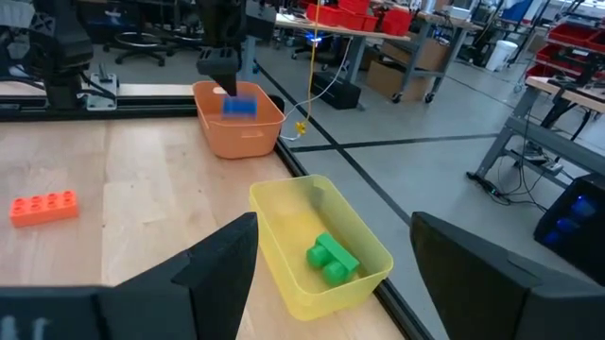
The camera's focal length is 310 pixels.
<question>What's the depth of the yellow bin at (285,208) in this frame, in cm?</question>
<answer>approximately 46.7 centimeters</answer>
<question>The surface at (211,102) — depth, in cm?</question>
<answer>approximately 65.9 centimeters</answer>
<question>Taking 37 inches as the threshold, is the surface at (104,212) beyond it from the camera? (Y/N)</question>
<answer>N</answer>
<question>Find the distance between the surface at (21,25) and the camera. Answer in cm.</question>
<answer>approximately 46.5 centimeters</answer>
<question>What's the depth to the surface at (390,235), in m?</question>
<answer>approximately 1.717 meters</answer>
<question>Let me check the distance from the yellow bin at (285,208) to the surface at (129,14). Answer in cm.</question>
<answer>approximately 395.8 centimeters</answer>
